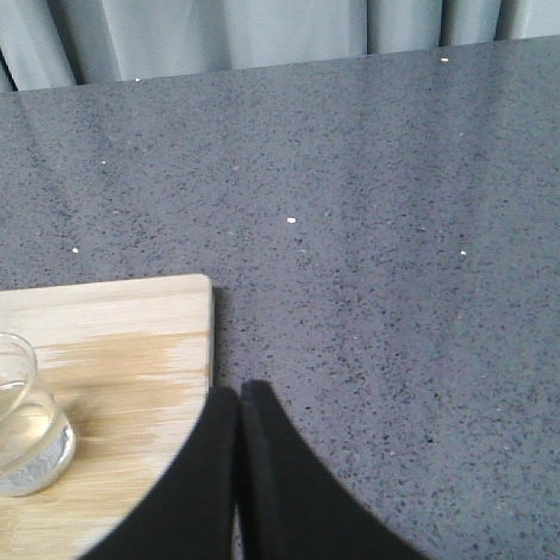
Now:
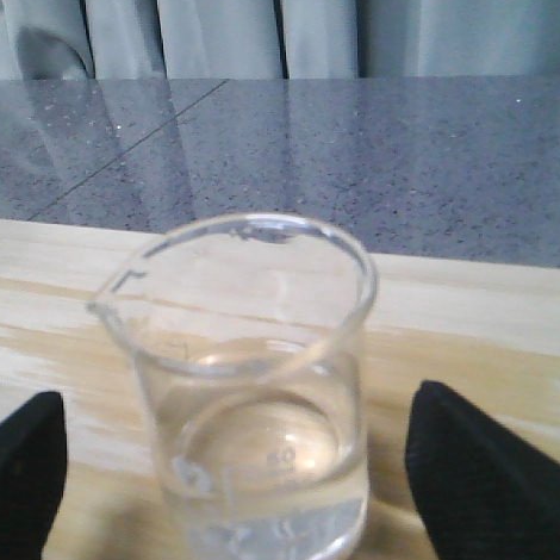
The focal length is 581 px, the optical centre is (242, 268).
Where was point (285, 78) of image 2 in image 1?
[14, 90]
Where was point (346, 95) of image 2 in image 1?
[66, 110]
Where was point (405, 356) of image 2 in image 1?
[97, 354]
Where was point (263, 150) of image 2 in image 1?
[5, 183]
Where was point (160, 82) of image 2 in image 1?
out of view
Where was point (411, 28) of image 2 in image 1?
[106, 42]
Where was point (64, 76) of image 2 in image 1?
out of view
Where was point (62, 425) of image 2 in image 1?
on the gripper
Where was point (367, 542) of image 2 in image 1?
[76, 456]
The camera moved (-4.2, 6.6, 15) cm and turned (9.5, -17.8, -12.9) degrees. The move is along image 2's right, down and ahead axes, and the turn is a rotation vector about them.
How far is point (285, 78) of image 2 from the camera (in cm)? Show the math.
Match in image 1: (14, 90)
Lens distortion: small
Without the rotation = (14, 90) rotated by (-9.5, 17.8, 12.9) degrees = (239, 176)
Disparity in y = 176 - 78 = 98 px
Pixels from centre = 176 - 268 = -92 px
Depth = (focal length * move down - pixels from centre * move ahead) / disparity = (581 * 6.6 - (-92) * 15) / 98 = (3834.6 - (-1380)) / 98 = 5214.6 / 98 = 53.2 cm
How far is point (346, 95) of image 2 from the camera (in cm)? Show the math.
Match in image 1: (66, 110)
Lens distortion: small
Without the rotation = (66, 110) rotated by (-9.5, 17.8, 12.9) degrees = (279, 200)
Disparity in y = 200 - 95 = 105 px
Pixels from centre = 200 - 268 = -68 px
Depth = (focal length * move down - pixels from centre * move ahead) / disparity = (581 * 6.6 - (-68) * 15) / 105 = (3834.6 - (-1020)) / 105 = 4854.6 / 105 = 46.2 cm
